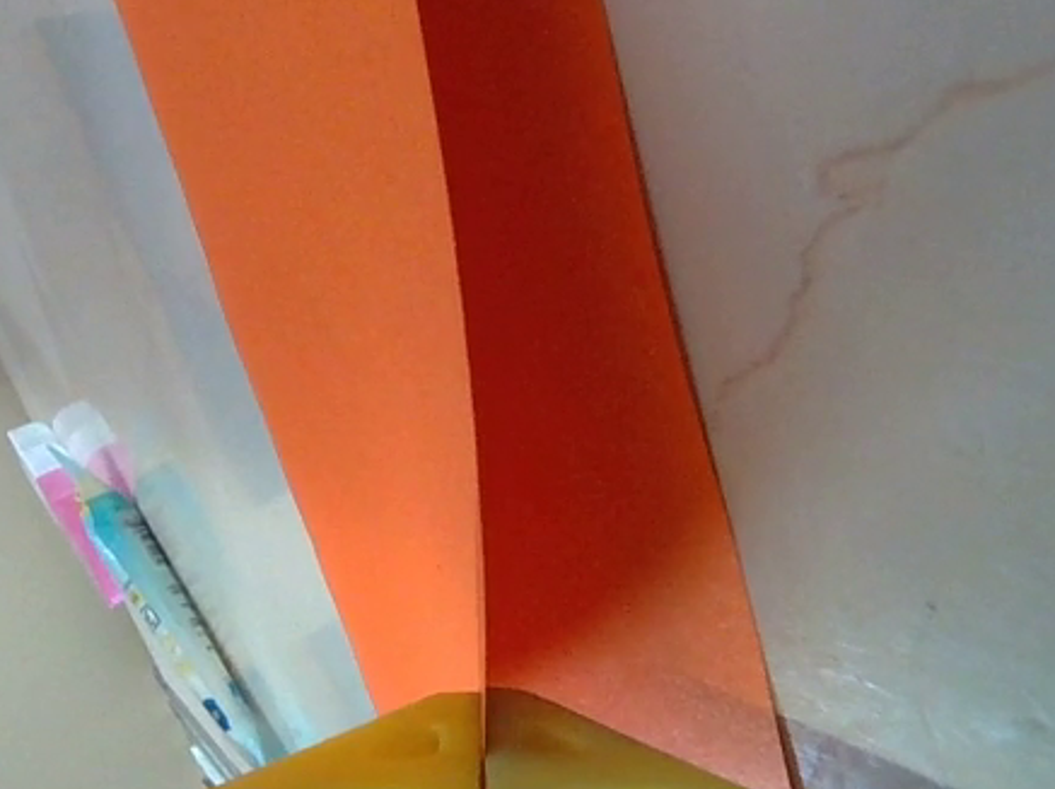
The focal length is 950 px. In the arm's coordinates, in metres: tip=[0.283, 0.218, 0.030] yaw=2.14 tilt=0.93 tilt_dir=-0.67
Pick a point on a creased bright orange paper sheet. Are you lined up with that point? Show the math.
Creased bright orange paper sheet: at (305, 305)
Going straight down, the gripper lands at: (603, 654)
Offset right in the picture: about -0.063 m
Offset up in the picture: about 0.009 m
Picture right, in the arm's axes = (cos(yaw), sin(yaw)) = (cos(2.14), sin(2.14)) = (-0.539, 0.842)
Picture up, in the arm's axes = (-sin(yaw), cos(yaw)) = (-0.842, -0.539)
Move = offset right * picture right + offset up * picture up = -0.063 * (-0.539, 0.842) + 0.009 * (-0.842, -0.539) = (0.026, -0.058) m
Target = tip + move = (0.283, 0.218) + (0.026, -0.058) = (0.309, 0.160) m
Distance to move = sqrt(0.026^2 + (-0.058)^2) = 0.064 m
Lined up (within 0.02 m)? 0.064 >= 0.02, so no
